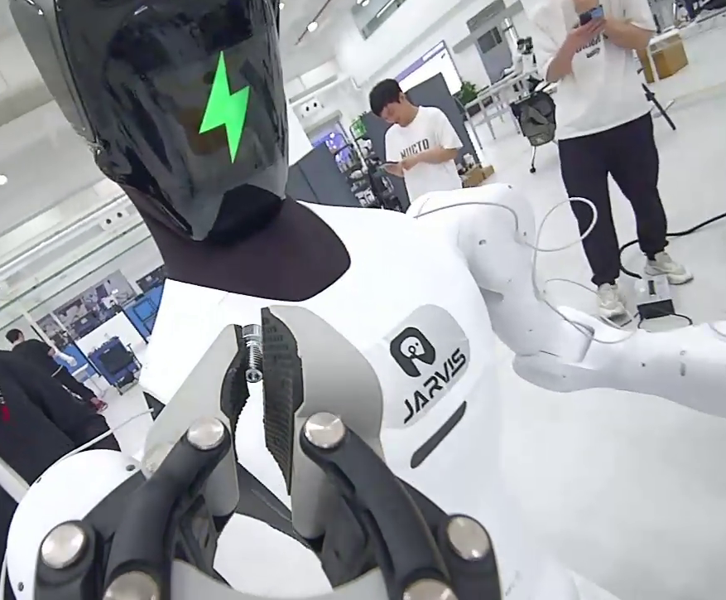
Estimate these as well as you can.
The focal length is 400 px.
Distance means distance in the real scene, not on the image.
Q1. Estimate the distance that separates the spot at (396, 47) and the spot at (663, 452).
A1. 22.0 feet

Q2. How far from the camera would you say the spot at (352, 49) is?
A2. 21.3 feet

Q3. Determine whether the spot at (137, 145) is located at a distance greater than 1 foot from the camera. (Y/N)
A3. N

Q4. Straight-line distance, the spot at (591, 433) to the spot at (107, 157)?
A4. 5.6 feet

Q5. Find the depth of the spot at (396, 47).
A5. 21.2 feet

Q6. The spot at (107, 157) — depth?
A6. 0.8 feet

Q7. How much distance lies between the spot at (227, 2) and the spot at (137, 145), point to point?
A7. 0.3 feet

